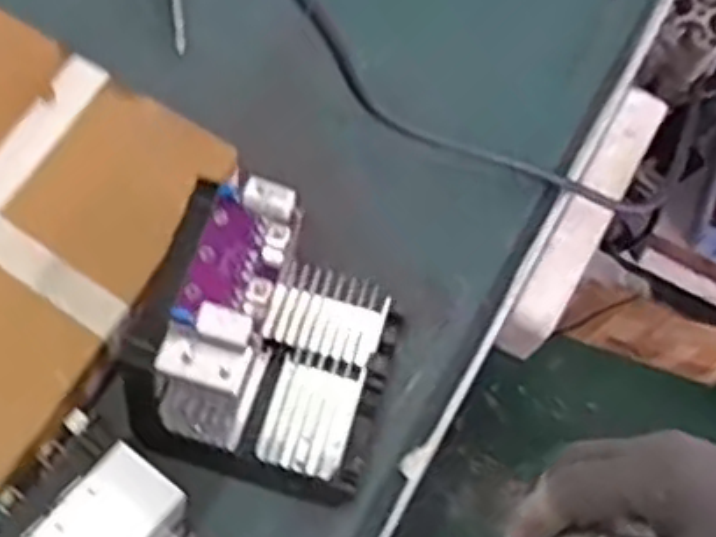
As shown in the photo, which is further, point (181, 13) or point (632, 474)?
point (181, 13)

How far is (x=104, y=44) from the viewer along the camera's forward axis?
61.0 centimetres

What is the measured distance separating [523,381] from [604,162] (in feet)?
2.329

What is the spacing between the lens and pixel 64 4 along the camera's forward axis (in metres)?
0.627

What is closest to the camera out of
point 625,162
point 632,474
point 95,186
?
point 632,474

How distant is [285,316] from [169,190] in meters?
0.090

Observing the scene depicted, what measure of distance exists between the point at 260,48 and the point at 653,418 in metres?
0.899

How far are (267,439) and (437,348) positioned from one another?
11.6 cm

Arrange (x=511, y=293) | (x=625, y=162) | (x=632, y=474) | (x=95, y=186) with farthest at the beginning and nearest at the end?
1. (x=625, y=162)
2. (x=511, y=293)
3. (x=95, y=186)
4. (x=632, y=474)

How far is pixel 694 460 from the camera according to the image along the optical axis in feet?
1.329

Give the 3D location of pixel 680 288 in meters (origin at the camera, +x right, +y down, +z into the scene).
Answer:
(0.323, 0.023, 1.052)

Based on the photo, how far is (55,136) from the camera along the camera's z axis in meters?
0.502

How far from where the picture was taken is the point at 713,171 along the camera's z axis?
0.980 metres

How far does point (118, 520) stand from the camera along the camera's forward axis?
1.349 ft

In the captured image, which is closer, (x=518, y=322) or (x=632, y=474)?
(x=632, y=474)

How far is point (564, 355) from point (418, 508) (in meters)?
0.276

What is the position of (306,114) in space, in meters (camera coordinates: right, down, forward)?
(-0.032, -0.089, 0.595)

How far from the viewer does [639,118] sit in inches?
25.67

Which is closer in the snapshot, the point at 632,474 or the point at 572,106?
the point at 632,474

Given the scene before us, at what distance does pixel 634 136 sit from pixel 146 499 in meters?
0.390

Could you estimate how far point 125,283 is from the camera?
481 millimetres

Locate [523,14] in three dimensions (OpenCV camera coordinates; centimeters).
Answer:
(10.1, -15.7, 65.0)

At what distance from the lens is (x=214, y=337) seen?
42.4 cm
